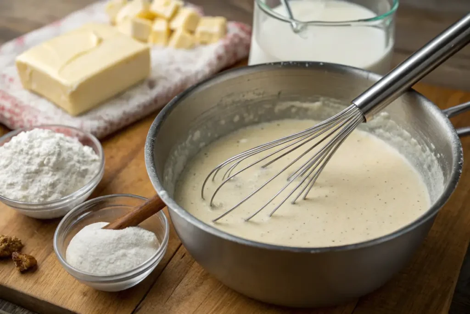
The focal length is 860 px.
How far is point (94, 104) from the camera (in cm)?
71.1
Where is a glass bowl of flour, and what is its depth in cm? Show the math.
Pixel: (110, 243)
Edge pixels: (53, 244), (167, 242)
Size in the image = √((167 − 53)² + (244 − 242)²) = 114 px
Actual size ≈ 7.3 cm
Depth = focal length × actual size / size in the image = 860 × 7.3 / 114 = 55.1 cm
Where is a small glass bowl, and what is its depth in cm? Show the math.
Pixel: (108, 215)
Edge pixels: (54, 233), (167, 244)
Size in the image = √((167 − 54)² + (244 − 233)²) = 114 px
Actual size ≈ 7.7 cm
Depth = focal length × actual size / size in the image = 860 × 7.7 / 114 = 58.1 cm
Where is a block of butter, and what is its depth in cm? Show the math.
Pixel: (83, 66)
Edge pixels: (19, 77), (149, 56)
Size in the image = √((149 − 19)² + (77 − 56)²) = 132 px
Actual size ≈ 11.0 cm
Depth = focal length × actual size / size in the image = 860 × 11.0 / 132 = 71.7 cm
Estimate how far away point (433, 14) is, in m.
0.893
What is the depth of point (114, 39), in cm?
73.5
